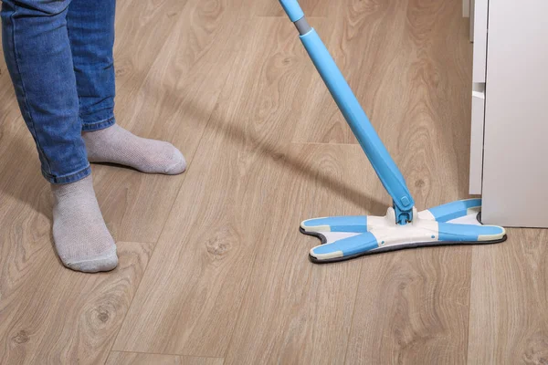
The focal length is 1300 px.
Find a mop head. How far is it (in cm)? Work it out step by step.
Position in the image: (399, 235)
Edge pixels: (304, 234), (503, 228)
Size in the image = sqrt((503 - 304)**2 + (234 - 228)**2) = 199 px
Real size ~ 36.0 cm
Depth = focal length * real size / size in the image = 1300 * 36.0 / 199 = 235.2 cm
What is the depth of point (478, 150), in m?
2.321
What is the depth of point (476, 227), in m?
2.359
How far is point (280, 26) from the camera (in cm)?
306.9
